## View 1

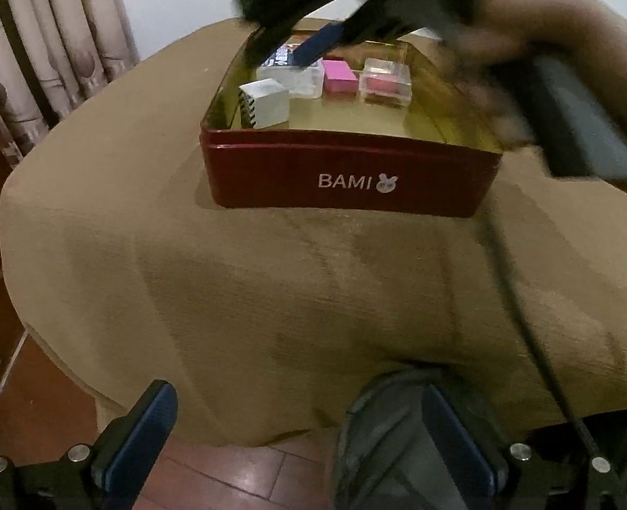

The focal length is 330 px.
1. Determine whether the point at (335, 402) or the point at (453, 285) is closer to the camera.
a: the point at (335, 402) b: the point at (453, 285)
b: the point at (453, 285)
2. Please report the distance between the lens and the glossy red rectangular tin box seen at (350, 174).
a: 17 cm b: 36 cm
a: 17 cm
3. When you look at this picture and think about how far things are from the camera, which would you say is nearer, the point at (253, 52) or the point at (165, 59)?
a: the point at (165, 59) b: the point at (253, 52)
b: the point at (253, 52)
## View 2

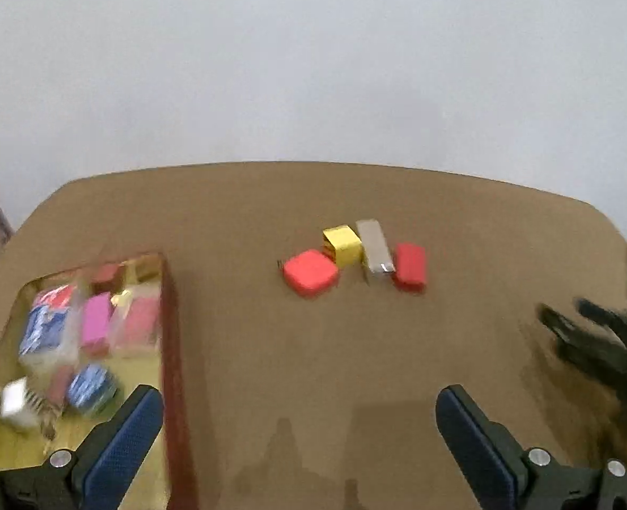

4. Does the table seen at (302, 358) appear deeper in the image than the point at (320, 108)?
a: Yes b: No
b: No
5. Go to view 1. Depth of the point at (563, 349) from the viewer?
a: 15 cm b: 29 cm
a: 15 cm
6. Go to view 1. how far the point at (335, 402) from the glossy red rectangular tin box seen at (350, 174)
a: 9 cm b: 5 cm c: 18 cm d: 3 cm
c: 18 cm
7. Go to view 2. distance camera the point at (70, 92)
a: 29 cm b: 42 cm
b: 42 cm
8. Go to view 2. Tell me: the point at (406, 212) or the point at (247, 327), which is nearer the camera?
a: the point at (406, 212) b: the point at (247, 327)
b: the point at (247, 327)
